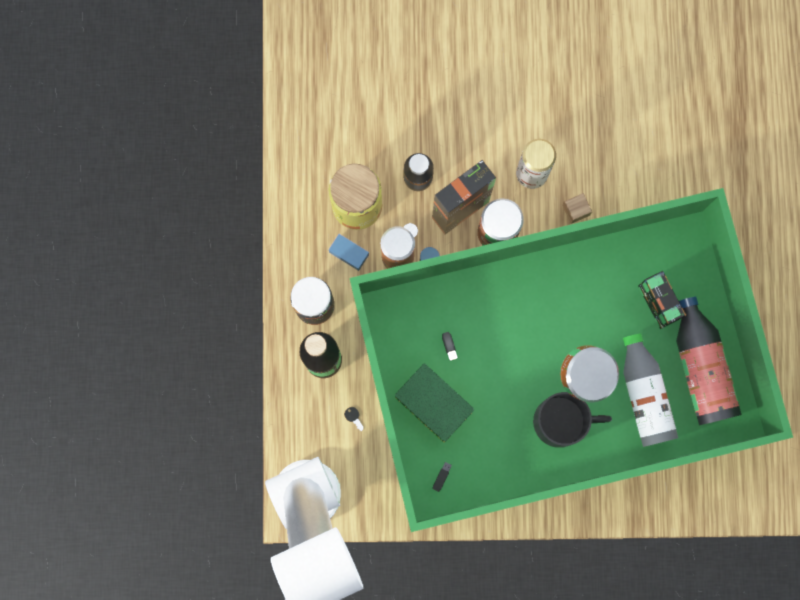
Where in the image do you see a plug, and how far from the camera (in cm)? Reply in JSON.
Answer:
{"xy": [449, 345], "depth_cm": 235.9}

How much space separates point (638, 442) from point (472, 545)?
89.9 centimetres

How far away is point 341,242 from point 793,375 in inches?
29.95

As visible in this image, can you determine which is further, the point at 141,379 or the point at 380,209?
the point at 141,379

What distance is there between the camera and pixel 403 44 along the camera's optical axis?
8.004 feet

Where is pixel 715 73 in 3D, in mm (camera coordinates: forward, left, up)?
(2433, -524, 376)

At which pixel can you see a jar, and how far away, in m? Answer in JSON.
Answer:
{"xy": [312, 300], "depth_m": 2.269}

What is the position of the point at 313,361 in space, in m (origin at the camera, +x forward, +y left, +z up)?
(2.199, 0.130, -0.092)

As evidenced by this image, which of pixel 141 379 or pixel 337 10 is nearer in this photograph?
pixel 337 10

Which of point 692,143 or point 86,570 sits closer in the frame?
point 692,143

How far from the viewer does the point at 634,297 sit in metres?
2.378

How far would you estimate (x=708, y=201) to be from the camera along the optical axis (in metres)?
2.308

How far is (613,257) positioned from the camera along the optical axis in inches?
93.99

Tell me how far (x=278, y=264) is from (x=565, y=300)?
18.53 inches

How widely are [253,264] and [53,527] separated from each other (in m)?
0.716

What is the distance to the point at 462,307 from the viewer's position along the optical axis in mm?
2376

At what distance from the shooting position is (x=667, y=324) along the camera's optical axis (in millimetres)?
2306

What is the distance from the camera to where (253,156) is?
10.760 ft

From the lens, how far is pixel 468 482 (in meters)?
2.338
